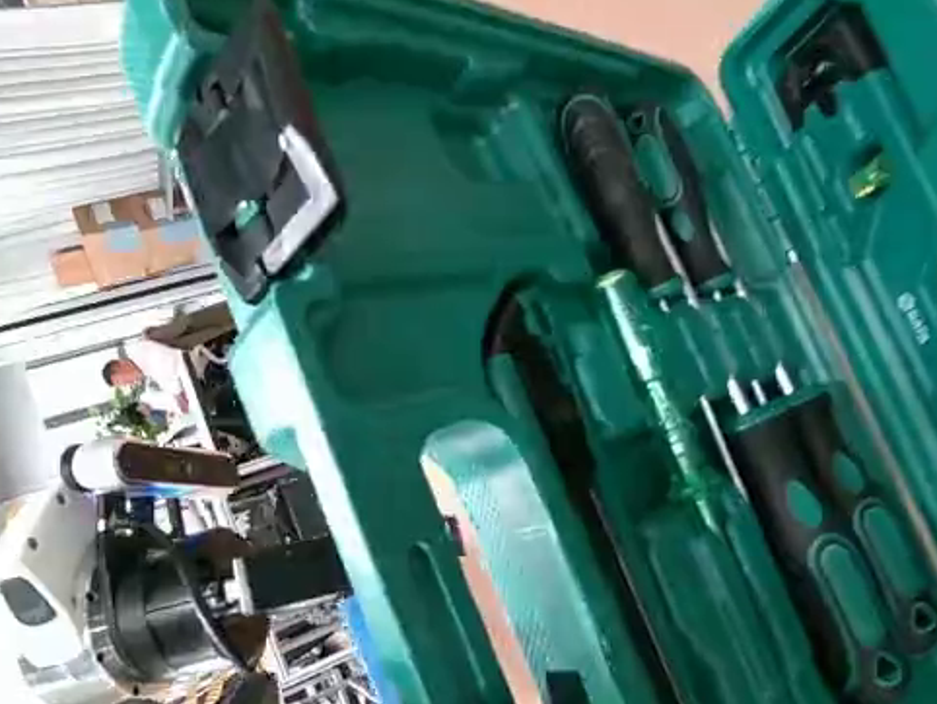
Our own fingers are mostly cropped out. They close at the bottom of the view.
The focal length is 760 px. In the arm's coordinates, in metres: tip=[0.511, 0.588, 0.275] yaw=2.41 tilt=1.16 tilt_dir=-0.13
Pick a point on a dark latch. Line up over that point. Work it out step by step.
Dark latch: pixel (263, 158)
Going straight down, the gripper lands at: (598, 612)
Error right in the image ≈ -0.063 m
Error up in the image ≈ 0.093 m
Image right, in the arm's axes = (cos(yaw), sin(yaw)) = (cos(2.41), sin(2.41)) = (-0.744, 0.668)
Image up, in the arm's axes = (-sin(yaw), cos(yaw)) = (-0.668, -0.744)
Move = error right × image right + error up × image up = -0.063 × (-0.744, 0.668) + 0.093 × (-0.668, -0.744) = (-0.015, -0.111) m
New position = tip + move = (0.511, 0.588) + (-0.015, -0.111) = (0.496, 0.477) m
Distance to move = √((-0.015)² + (-0.111)²) = 0.112 m
Lined up to begin with (within 0.02 m)? 0.112 ≥ 0.02, so no
